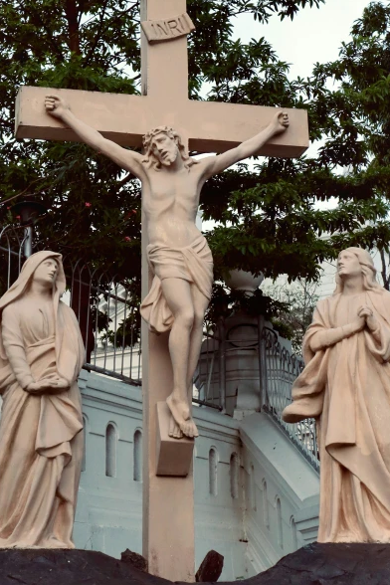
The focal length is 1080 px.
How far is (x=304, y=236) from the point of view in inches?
453

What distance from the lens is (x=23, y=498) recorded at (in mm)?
5809

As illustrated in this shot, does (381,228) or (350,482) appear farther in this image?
(381,228)

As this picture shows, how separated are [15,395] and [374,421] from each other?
1.96 m

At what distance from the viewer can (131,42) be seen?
12573 millimetres

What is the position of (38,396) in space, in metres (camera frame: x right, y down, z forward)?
(-0.86, 0.57, 5.94)

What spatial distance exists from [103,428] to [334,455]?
4.09m

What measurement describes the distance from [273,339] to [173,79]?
4.47 metres

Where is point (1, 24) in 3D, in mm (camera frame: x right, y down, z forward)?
(-2215, -3069, 12332)

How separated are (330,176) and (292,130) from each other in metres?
4.81

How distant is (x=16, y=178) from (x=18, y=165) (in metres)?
0.17

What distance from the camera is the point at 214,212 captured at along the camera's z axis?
12250 mm

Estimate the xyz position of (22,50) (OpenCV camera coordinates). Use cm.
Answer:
(-199, -279, 1242)

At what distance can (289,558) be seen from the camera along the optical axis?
16.8 feet

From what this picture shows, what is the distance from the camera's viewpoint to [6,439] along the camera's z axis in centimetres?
587

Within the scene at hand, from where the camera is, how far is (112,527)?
30.2 ft

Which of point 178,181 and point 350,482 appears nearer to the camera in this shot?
point 350,482

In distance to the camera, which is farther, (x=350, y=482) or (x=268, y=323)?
(x=268, y=323)

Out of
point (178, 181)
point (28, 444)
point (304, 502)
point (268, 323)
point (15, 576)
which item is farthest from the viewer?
point (268, 323)

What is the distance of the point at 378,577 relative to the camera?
4821mm

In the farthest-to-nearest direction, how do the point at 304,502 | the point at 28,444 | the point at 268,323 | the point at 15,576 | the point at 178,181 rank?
1. the point at 268,323
2. the point at 304,502
3. the point at 178,181
4. the point at 28,444
5. the point at 15,576

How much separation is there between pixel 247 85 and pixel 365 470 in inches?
279

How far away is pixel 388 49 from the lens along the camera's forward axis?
1926 centimetres
